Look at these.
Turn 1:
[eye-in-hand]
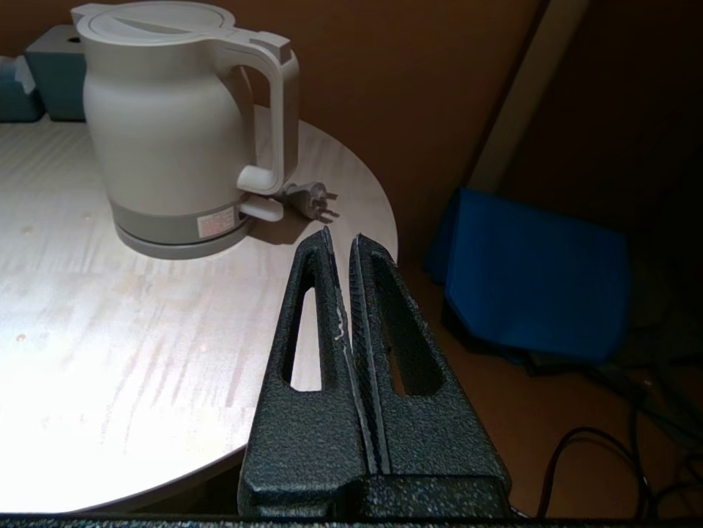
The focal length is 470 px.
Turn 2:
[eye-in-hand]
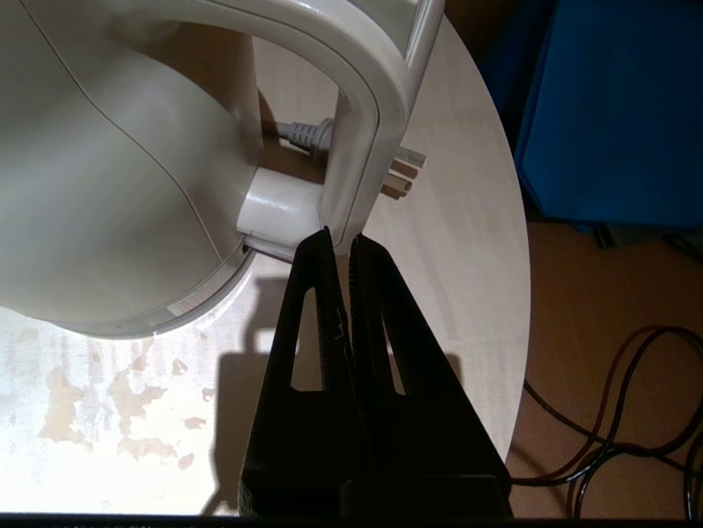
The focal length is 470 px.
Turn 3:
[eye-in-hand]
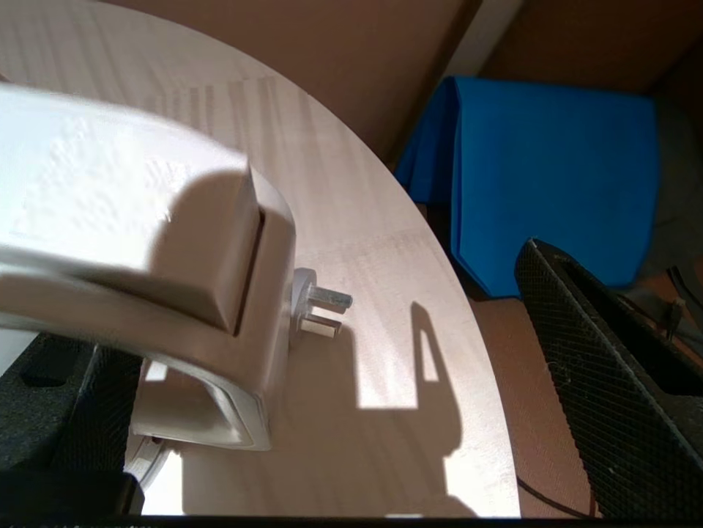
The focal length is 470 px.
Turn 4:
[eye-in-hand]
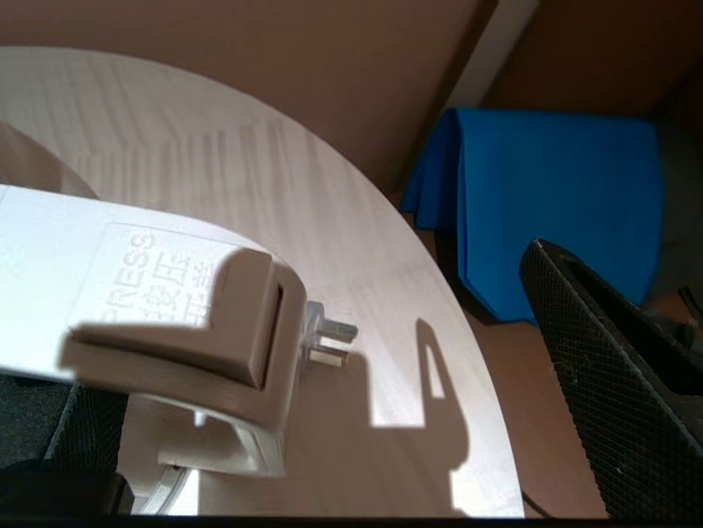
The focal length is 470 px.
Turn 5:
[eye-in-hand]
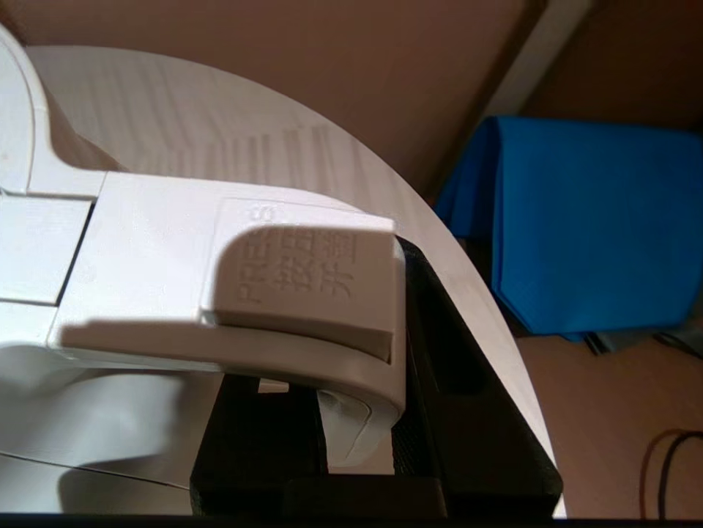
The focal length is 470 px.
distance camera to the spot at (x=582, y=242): 0.55 m
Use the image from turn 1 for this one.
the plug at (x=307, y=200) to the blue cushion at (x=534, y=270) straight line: 0.44 m
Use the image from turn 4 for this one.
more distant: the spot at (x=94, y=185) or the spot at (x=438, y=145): the spot at (x=438, y=145)
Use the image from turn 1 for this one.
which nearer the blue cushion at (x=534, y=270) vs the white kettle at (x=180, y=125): the white kettle
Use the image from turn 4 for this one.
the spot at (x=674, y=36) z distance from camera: 0.56 m
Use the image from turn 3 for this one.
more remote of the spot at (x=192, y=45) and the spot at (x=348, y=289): the spot at (x=192, y=45)
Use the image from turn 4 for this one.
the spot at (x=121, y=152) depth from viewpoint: 0.30 m
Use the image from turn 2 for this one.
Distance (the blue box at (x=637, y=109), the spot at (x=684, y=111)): 0.06 m
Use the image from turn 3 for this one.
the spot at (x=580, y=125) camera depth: 0.57 m
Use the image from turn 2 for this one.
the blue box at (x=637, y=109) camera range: 0.53 m
